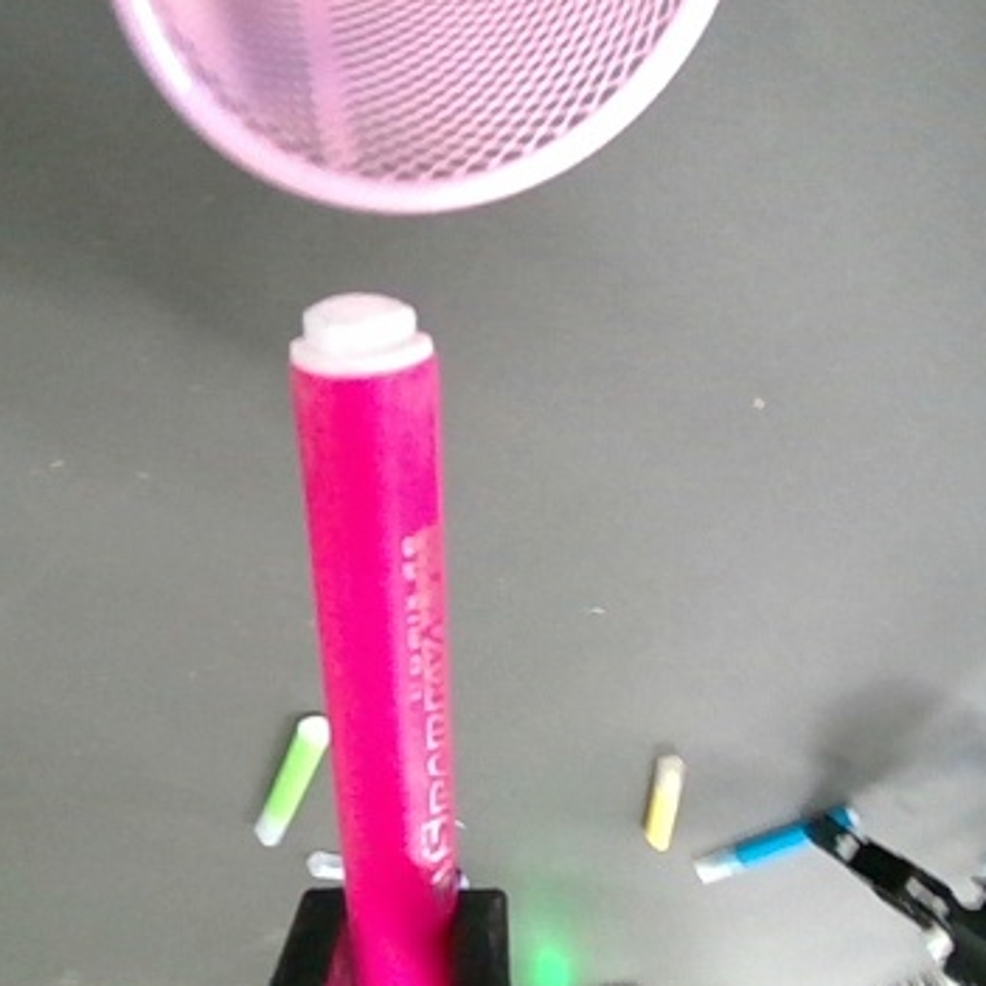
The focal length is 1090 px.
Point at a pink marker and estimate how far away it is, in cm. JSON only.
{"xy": [363, 363], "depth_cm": 10.3}
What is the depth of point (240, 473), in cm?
36.8
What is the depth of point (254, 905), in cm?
71.7
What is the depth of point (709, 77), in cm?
28.0
